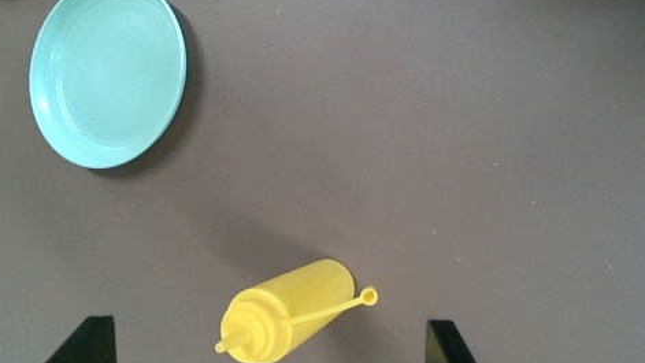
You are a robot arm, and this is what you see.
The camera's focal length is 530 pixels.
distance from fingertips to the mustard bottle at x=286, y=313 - 17 cm
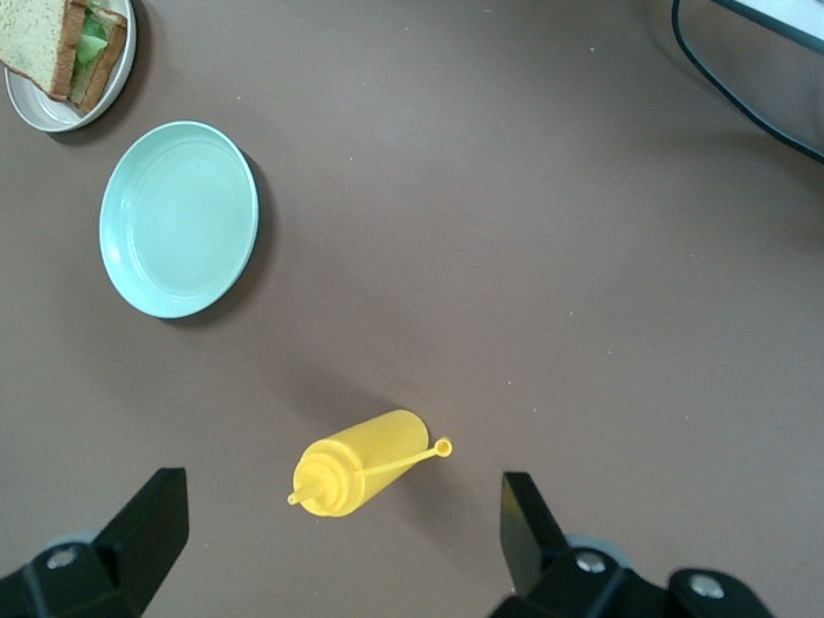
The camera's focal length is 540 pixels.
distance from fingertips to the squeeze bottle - 17 cm
